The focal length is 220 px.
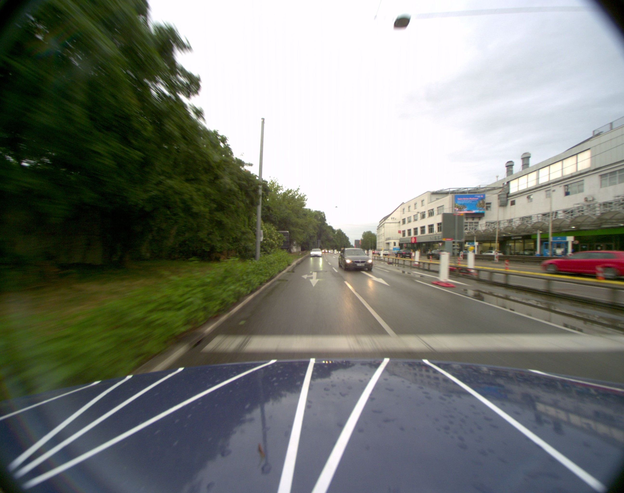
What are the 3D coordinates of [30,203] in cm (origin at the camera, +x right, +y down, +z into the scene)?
(-497, -80, 385)

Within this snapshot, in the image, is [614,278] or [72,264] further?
[614,278]

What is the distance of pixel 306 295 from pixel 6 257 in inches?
324

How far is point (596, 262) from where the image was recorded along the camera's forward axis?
1093cm

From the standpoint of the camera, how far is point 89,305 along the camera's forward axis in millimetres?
5247

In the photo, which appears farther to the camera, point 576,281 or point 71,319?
point 576,281

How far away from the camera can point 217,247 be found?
1420 cm

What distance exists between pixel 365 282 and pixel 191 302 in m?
7.74

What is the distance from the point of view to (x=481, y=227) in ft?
153

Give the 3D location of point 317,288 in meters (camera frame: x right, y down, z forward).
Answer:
(0.17, 1.60, 8.91)

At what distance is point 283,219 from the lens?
33.1 meters

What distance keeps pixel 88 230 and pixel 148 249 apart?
401 cm

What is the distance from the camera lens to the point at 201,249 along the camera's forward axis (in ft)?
47.3

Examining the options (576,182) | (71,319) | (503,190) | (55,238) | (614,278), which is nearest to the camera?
(71,319)

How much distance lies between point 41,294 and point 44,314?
1766mm

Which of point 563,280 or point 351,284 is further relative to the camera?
point 563,280

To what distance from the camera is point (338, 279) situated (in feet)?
37.3

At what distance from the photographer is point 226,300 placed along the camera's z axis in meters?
4.81

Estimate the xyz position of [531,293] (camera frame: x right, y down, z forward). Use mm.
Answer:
(7255, 1491, 7295)

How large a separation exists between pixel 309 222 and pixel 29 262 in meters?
33.2

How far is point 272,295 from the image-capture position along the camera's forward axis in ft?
25.0

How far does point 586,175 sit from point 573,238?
10722 mm

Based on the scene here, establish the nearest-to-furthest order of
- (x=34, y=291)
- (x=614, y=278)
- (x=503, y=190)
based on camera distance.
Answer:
(x=34, y=291) < (x=614, y=278) < (x=503, y=190)
